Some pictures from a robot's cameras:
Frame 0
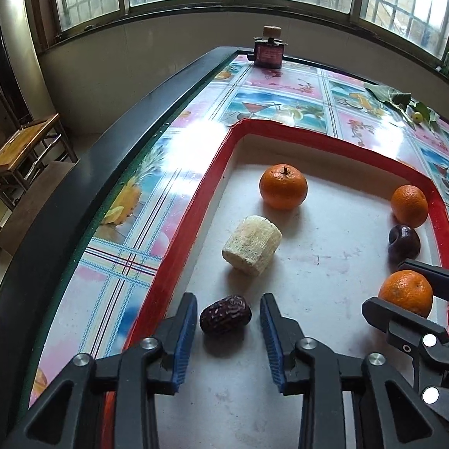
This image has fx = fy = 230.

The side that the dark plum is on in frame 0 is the right.
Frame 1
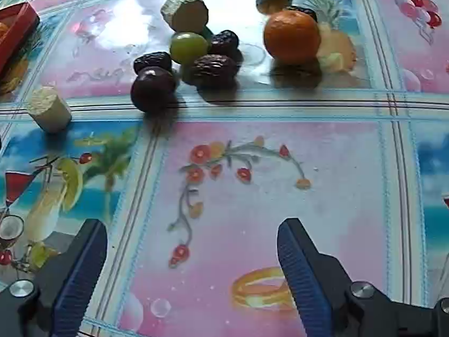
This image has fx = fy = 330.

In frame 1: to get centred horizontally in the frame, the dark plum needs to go right.
